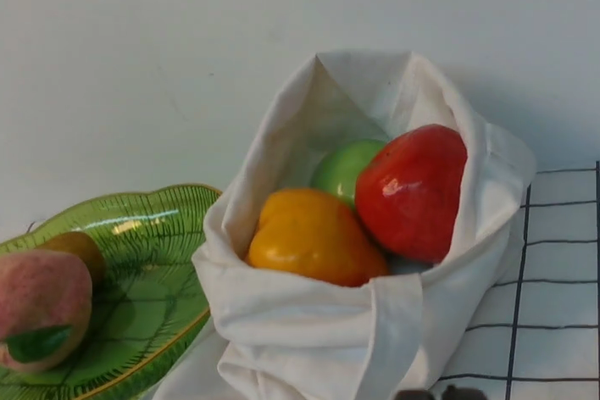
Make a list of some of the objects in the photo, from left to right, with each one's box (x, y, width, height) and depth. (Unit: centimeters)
- brown kiwi: [37, 231, 69, 55]; 55.6 cm
- green apple: [310, 139, 76, 70]; 48.9 cm
- red apple: [355, 125, 112, 139]; 42.7 cm

